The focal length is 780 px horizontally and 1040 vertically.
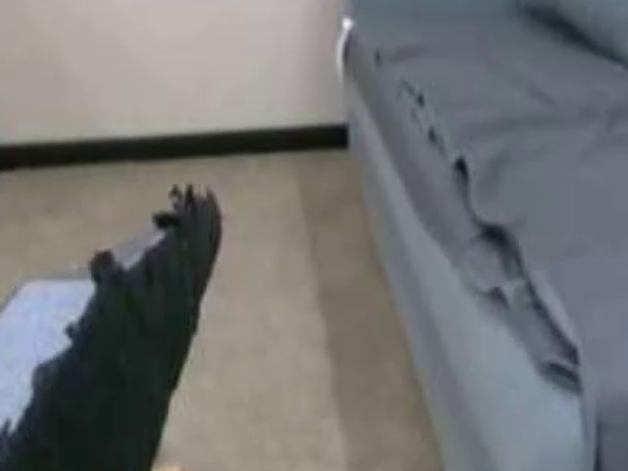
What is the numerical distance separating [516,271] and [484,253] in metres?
0.054

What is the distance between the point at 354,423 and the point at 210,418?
0.649ft

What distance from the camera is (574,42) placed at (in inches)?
54.68

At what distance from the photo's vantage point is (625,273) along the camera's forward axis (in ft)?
2.105

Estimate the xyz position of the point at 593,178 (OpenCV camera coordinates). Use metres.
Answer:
(0.311, -0.048, 0.828)

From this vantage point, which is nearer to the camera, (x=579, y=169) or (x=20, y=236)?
(x=579, y=169)

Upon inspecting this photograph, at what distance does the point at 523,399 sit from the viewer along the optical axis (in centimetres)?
57.7

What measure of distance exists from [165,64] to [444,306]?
1274 mm

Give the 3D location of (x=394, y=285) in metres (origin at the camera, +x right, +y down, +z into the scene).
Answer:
(0.131, 0.059, 1.229)

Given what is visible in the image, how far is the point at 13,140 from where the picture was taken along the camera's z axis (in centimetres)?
193.1

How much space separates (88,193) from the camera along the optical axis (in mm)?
1819

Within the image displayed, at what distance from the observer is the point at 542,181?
32.23 inches

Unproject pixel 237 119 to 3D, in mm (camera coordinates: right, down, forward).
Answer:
(-170, -211, 1957)

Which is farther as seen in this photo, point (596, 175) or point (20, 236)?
point (20, 236)

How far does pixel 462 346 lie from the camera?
71.5 cm

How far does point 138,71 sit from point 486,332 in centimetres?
141.2

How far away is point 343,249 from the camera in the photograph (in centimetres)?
152.8

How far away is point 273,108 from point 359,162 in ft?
1.426

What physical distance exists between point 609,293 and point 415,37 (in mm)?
845

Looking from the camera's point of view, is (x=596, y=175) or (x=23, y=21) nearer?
(x=596, y=175)

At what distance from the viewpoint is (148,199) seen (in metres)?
1.774
